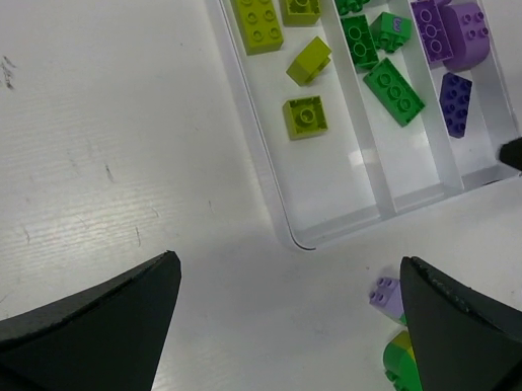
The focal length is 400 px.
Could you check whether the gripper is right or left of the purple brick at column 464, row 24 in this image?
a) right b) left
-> b)
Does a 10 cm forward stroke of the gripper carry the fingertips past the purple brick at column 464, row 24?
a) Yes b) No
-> b)
